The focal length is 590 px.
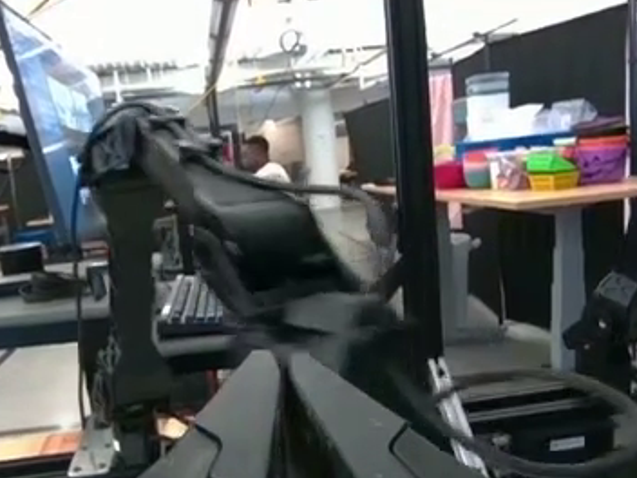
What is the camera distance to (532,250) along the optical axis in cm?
338.7

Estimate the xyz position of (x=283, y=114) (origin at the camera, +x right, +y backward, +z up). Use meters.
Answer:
(-0.331, -5.274, 1.092)

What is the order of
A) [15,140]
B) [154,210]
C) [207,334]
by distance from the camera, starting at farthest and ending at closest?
1. [15,140]
2. [207,334]
3. [154,210]

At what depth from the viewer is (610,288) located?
76.5cm

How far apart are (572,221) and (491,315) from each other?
1620 mm

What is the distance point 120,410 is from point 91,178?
0.937 ft

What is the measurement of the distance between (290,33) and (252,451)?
17.487ft

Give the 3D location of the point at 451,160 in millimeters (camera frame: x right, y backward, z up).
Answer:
(601, -2874, 361)

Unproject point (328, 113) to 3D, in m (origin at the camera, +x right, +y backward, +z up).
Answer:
(0.064, -5.323, 1.104)

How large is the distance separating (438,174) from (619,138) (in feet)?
2.492

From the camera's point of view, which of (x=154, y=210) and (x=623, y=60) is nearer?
(x=154, y=210)

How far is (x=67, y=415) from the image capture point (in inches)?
110.41

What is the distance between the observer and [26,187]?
5170 millimetres

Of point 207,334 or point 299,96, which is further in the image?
point 299,96

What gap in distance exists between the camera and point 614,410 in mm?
788

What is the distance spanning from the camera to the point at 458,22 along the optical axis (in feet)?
13.350

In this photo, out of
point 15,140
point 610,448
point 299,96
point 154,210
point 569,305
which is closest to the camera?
point 154,210

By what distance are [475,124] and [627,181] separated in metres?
1.082

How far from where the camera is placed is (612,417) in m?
0.782

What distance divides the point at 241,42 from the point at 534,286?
10.220ft

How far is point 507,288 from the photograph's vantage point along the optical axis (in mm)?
3658

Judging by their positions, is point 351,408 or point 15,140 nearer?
point 351,408

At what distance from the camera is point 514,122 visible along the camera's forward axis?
2.704 metres
